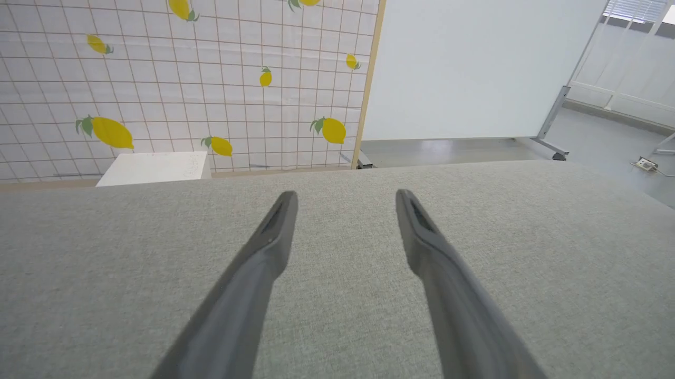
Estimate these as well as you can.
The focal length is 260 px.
Compute the depth of the lemon-patterned tiled wall at pixel (184,79) in camera coordinates. Round it.
Answer: 0.64 m.
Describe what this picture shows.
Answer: Two dark gripper fingers reach over an empty grey surface, with a lemon-decorated grid panel, a white block and a plain white board behind it.
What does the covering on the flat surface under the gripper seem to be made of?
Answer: grey fabric or felt
How far is the spot at (598,22) from me, looking through this camera? Round it.
Answer: 1.09 m.
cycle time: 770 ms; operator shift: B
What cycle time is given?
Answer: 770 ms
Compute the depth of the small white box at pixel (153,168) in camera coordinates. Round it.
Answer: 0.67 m.
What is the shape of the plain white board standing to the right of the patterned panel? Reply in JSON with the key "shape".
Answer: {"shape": "rectangular"}
